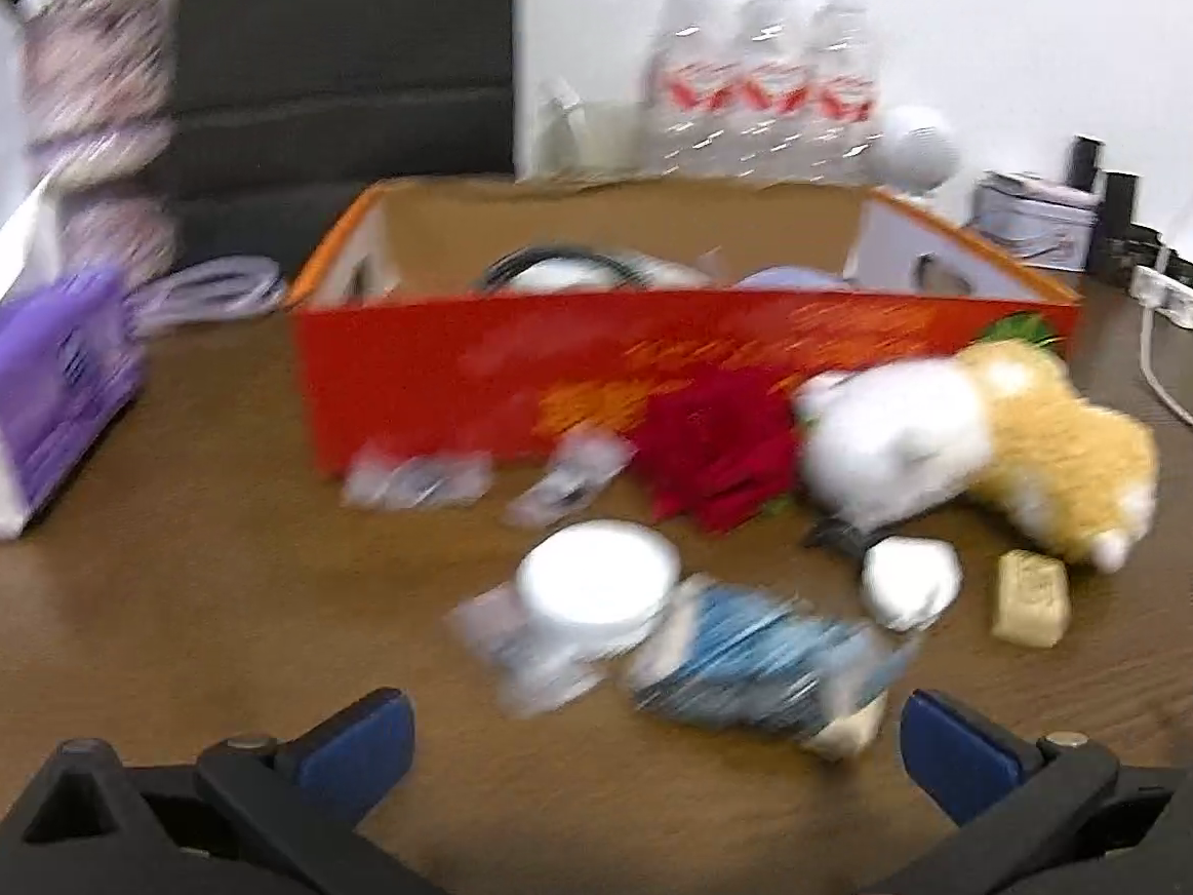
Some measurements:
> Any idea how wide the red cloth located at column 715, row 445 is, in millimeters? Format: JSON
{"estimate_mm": 57}
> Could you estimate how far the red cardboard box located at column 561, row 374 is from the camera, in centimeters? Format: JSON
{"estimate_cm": 26.8}
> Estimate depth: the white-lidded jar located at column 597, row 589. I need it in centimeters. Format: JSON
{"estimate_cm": 21.2}
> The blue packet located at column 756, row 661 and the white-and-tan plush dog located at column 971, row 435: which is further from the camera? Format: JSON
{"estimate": "white-and-tan plush dog"}
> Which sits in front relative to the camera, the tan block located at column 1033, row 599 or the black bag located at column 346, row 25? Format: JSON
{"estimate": "tan block"}
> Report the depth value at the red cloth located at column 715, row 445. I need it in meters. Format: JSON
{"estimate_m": 0.256}
